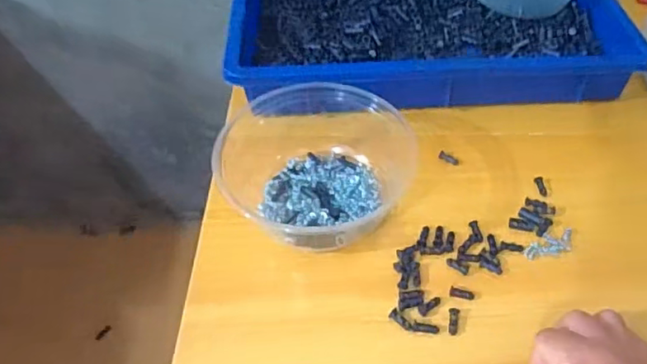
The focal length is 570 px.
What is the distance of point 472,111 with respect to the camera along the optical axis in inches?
19.82

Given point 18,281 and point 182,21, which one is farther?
point 18,281

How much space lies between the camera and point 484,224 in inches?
16.50

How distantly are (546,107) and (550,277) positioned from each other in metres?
0.180

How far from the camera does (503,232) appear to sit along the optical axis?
414 mm

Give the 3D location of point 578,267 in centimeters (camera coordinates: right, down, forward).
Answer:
(18.5, 6.2, 39.7)

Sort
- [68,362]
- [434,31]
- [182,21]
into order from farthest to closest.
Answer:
[68,362] > [182,21] > [434,31]

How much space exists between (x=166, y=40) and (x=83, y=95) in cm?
17.2

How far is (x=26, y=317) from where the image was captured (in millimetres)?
998

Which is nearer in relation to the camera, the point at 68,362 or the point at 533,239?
the point at 533,239

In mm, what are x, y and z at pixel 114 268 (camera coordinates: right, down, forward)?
(-333, 137, 1028)

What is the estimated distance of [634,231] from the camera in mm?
413

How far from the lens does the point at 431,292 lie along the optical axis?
38.8 cm

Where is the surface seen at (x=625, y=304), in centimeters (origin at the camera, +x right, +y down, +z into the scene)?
(20.8, 8.5, 37.5)

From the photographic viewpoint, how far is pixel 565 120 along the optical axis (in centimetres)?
48.5

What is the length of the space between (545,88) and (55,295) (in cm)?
84.9

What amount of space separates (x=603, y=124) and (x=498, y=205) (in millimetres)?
145

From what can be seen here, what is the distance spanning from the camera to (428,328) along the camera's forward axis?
37.3 centimetres

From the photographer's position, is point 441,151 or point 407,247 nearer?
point 407,247

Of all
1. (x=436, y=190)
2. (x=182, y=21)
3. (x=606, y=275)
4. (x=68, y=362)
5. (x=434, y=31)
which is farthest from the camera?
(x=68, y=362)

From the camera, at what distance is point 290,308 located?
39.0cm

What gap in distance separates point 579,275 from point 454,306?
9.7 cm

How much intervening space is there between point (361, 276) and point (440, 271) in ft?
0.178
